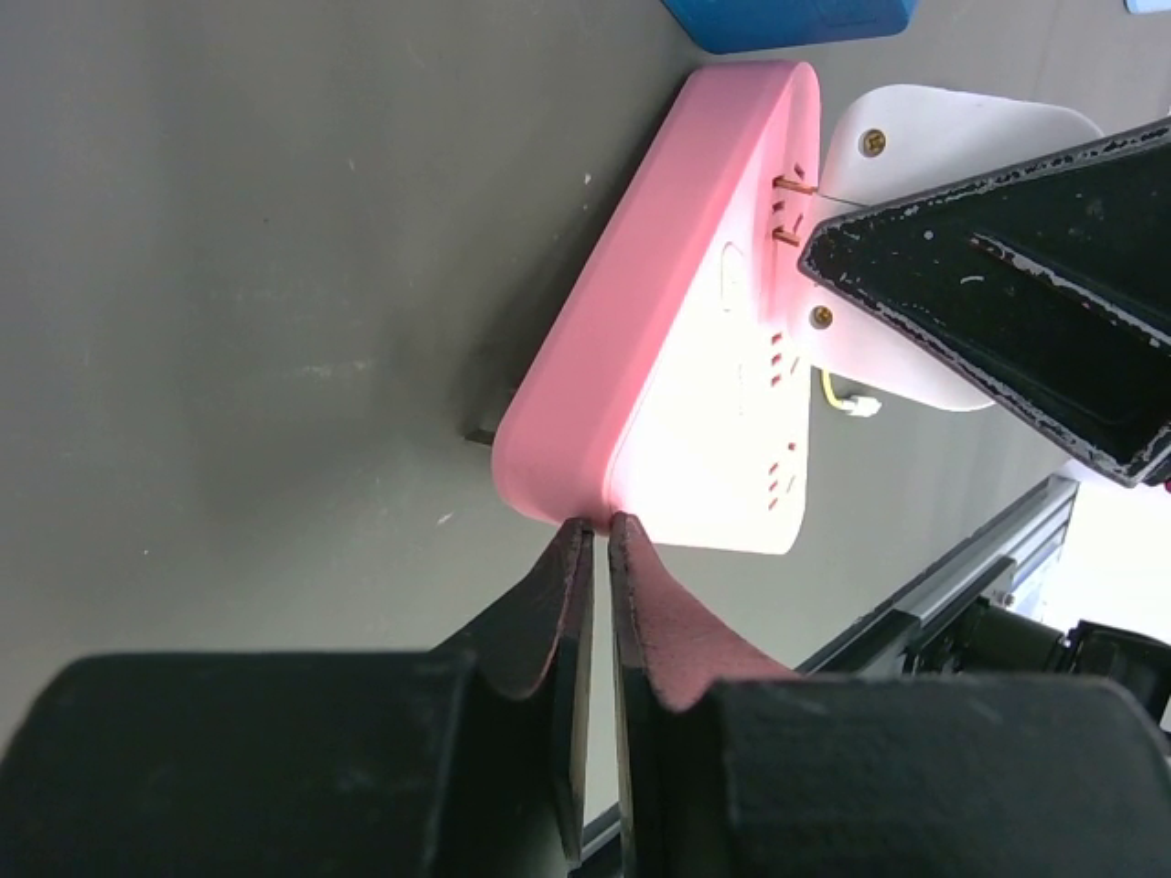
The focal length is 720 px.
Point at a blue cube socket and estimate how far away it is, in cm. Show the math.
Position in the image: (721, 26)
Edges: (683, 27), (906, 27)
Apparent size = 906 - 683 = 223 px
Actual size ~ 5.6 cm
Distance = focal length * actual size / apparent size = 720 * 5.6 / 223 = 18.1 cm
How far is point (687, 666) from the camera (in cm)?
7.4
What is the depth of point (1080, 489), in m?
0.741
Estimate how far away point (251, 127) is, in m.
0.124
